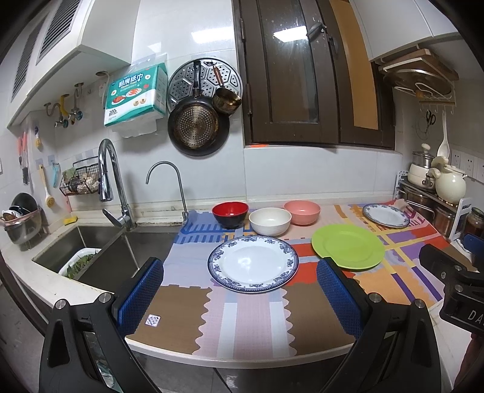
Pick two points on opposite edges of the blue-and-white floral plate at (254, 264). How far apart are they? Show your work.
True span ≈ 21.5 cm
Opposite edges: (207, 264), (298, 264)
Span in pixels = 298 − 207 = 91 px
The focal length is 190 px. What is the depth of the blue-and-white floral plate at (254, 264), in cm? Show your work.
Distance from the camera = focal length × true span ÷ span in pixels = 190 × 21.5 ÷ 91 = 44.9 cm
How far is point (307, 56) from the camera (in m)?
0.503
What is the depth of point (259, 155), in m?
0.662
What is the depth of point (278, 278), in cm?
37.0
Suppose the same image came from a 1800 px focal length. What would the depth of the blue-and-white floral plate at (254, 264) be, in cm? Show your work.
Distance from the camera = focal length × true span ÷ span in pixels = 1800 × 21.5 ÷ 91 = 425.3 cm
